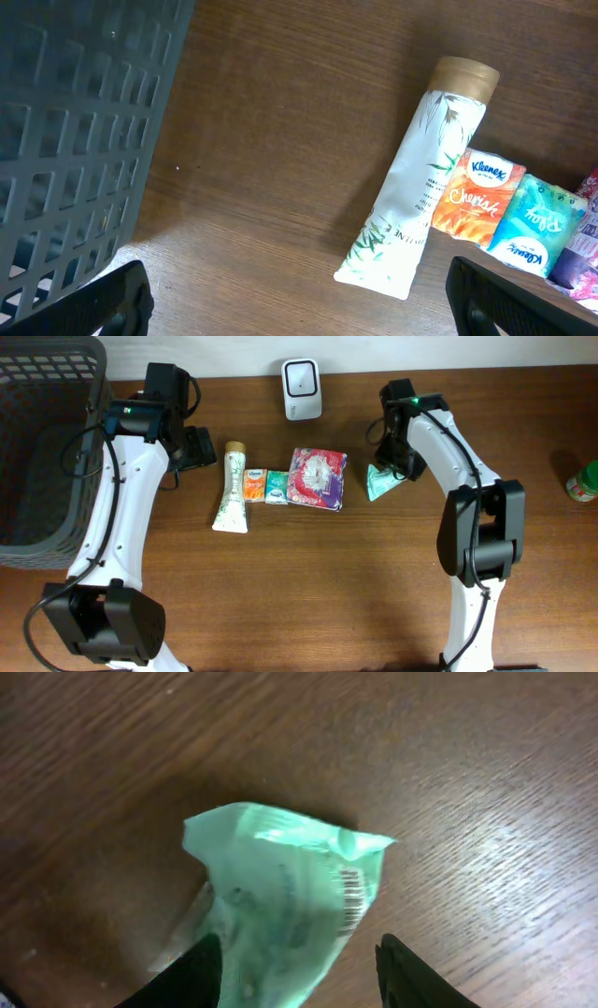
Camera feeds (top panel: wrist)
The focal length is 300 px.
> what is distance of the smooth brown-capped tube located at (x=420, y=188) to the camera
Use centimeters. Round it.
25 centimeters
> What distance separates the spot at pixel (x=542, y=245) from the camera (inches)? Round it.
10 inches
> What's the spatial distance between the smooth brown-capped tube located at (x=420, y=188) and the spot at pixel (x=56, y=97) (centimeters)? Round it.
25 centimeters
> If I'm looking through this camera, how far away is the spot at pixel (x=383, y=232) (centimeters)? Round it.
26 centimeters
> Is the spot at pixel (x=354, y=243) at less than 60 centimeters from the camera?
yes
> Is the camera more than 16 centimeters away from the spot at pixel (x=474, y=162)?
yes
